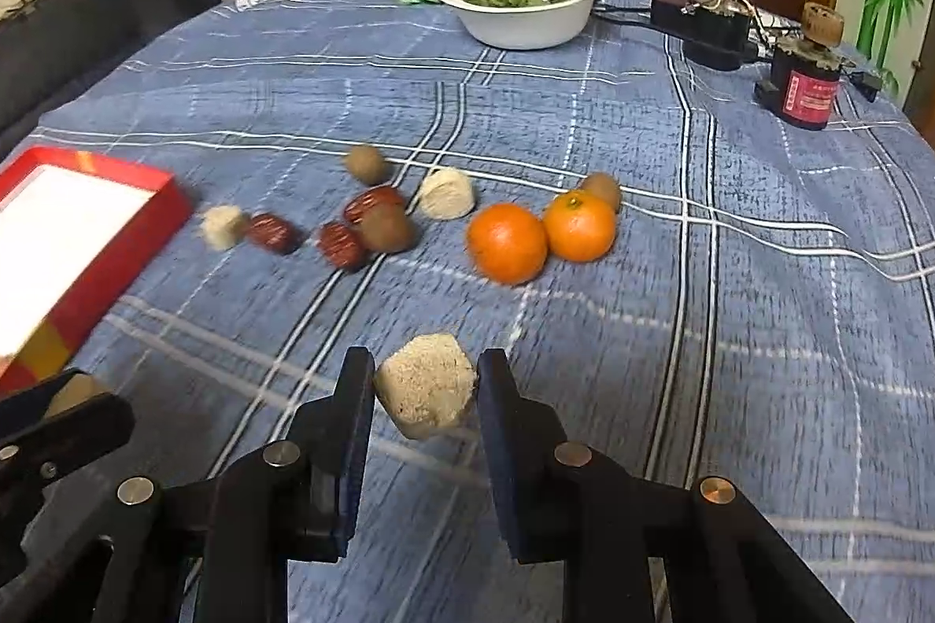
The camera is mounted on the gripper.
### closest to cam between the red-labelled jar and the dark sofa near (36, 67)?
The red-labelled jar, by the look of it.

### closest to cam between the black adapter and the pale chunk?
The pale chunk, by the look of it.

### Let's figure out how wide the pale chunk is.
2.4 centimeters, roughly.

